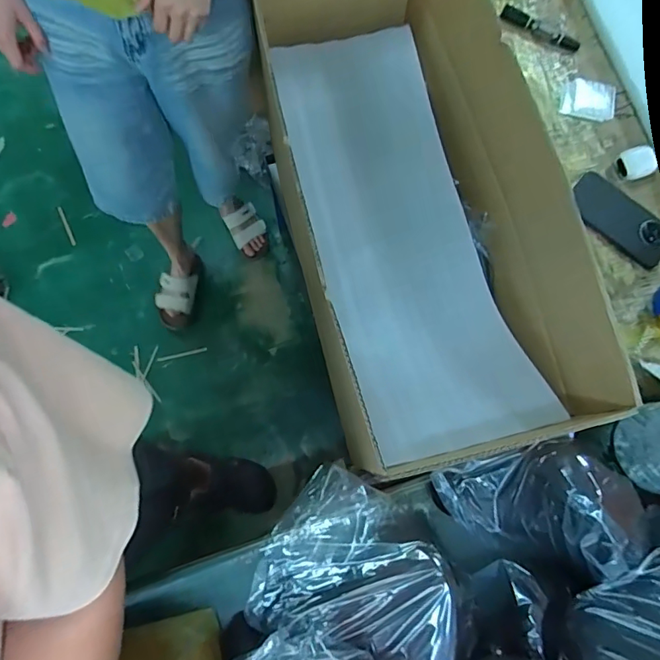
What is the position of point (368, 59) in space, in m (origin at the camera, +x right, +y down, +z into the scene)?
(0.067, -0.472, 0.857)

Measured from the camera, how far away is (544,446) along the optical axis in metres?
0.56

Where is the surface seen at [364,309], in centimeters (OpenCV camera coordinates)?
(5.6, -3.4, 80.9)

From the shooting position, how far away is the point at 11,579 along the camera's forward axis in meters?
0.24

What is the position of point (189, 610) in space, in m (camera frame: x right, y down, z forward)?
(-0.195, 0.389, 0.683)

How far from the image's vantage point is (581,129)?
77.9 cm

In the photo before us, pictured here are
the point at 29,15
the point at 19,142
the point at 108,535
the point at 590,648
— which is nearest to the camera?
the point at 108,535

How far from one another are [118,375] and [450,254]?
579mm

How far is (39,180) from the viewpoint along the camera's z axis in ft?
5.15

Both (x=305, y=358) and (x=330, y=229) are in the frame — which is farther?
(x=305, y=358)

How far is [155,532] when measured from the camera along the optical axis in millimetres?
764

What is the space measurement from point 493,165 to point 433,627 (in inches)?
26.36

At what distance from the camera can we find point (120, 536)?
345mm

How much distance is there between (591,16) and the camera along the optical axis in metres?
0.82

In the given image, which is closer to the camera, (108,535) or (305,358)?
(108,535)

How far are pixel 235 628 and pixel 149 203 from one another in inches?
33.55

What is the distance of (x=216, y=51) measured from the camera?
79.5 cm

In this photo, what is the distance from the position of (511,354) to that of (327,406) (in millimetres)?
799

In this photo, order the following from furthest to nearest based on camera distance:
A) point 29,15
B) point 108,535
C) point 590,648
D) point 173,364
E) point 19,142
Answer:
point 19,142
point 173,364
point 29,15
point 590,648
point 108,535

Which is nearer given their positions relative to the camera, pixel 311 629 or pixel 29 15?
pixel 311 629

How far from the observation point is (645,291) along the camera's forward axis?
0.71 m

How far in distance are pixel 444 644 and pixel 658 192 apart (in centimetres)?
70.9

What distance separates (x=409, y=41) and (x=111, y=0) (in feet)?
1.54
